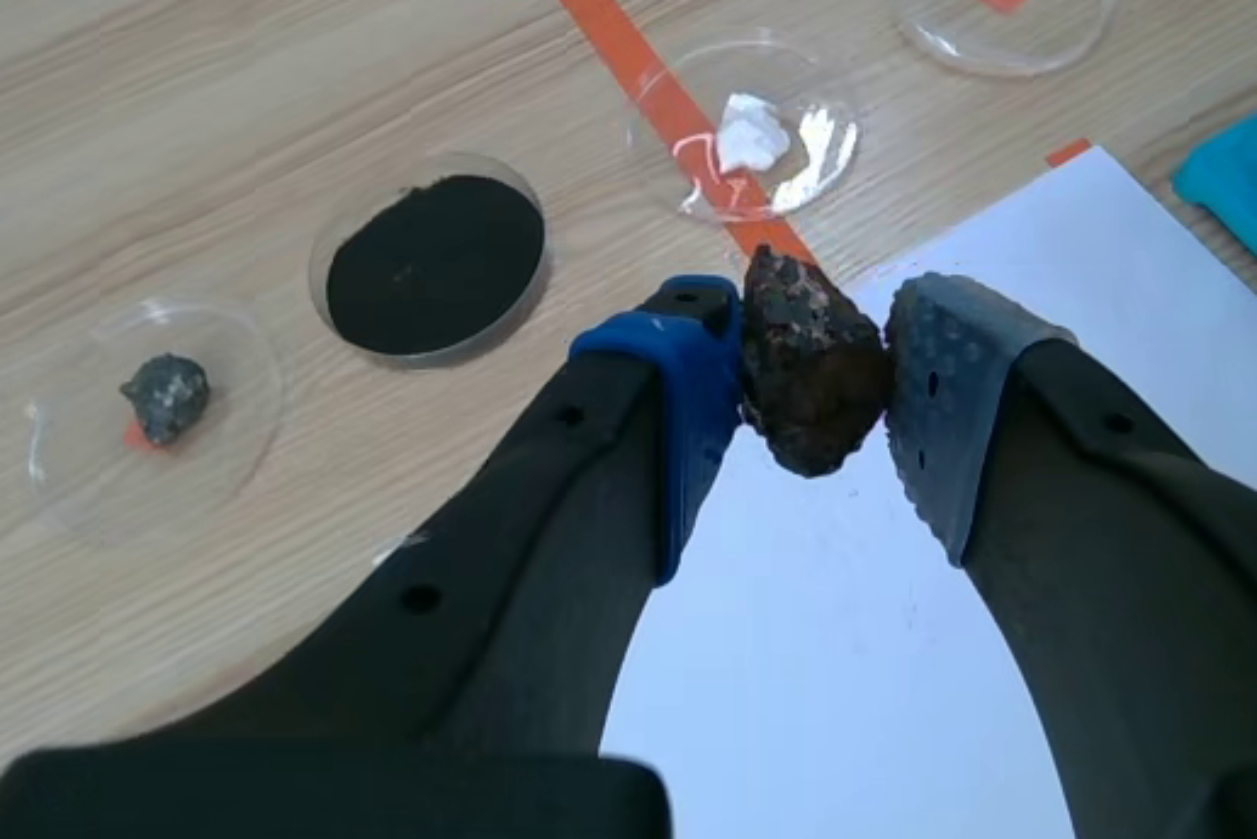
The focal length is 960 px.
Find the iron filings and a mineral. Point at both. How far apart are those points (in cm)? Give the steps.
Iron filings: pixel (436, 256), depth ≈ 35.7 cm
Mineral: pixel (808, 375), depth ≈ 13.9 cm
Difference across the image ≈ 12.5 cm
Depth difference = 35.7 − 13.9 = 21.8 cm
Straight-line distance = √(difference across the image² + depth difference²) = √(12.5² + 21.8²) = 25.1 cm
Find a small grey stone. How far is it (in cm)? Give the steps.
Pixel: (161, 392)
Edge pixels: (151, 361), (187, 430)
Size in pixels = √((187 − 151)² + (430 − 361)²) = 78 px
True size ≈ 2.7 cm
Depth = focal length × true size ÷ size in pixels = 960 × 2.7 ÷ 78 = 33.2 cm
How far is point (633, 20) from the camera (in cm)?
41.2
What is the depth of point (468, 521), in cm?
8.6
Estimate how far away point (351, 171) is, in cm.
38.5
